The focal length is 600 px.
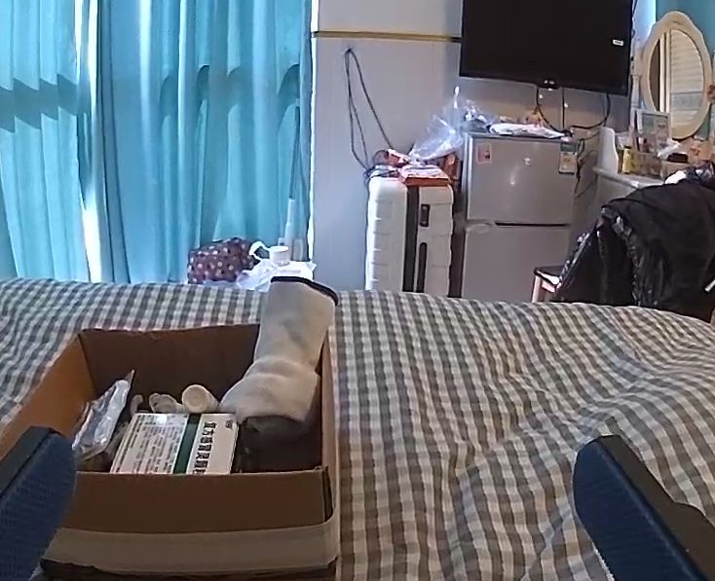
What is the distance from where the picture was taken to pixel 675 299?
126.8 cm

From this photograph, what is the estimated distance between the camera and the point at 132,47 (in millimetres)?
2196

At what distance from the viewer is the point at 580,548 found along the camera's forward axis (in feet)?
1.176

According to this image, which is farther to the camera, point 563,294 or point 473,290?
point 473,290

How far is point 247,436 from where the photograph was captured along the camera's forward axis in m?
0.394

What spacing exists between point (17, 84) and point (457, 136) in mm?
1506

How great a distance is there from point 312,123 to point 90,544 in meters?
2.129

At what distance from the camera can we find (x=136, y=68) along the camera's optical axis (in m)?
2.226

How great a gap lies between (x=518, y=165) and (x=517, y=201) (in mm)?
126

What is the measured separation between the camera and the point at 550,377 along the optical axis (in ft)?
2.109

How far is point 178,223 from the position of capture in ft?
8.119

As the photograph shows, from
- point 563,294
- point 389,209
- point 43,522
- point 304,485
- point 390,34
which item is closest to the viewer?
point 43,522

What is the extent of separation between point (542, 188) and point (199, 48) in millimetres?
1466

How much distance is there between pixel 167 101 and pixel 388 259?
114.8cm

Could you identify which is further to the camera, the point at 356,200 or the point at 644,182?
the point at 356,200

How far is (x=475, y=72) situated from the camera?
2172 millimetres

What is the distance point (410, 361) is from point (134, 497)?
360 mm

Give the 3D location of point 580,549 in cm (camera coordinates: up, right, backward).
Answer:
(-17.5, 15.0, -35.9)

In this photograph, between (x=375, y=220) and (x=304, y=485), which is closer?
(x=304, y=485)

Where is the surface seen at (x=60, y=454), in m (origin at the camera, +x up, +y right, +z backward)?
(-0.032, -0.055, -0.100)

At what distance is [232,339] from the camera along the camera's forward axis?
19.40 inches

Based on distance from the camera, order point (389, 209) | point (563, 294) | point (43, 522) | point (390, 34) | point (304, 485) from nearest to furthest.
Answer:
point (43, 522) < point (304, 485) < point (563, 294) < point (389, 209) < point (390, 34)

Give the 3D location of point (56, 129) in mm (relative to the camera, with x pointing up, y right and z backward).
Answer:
(586, -1106, -1963)
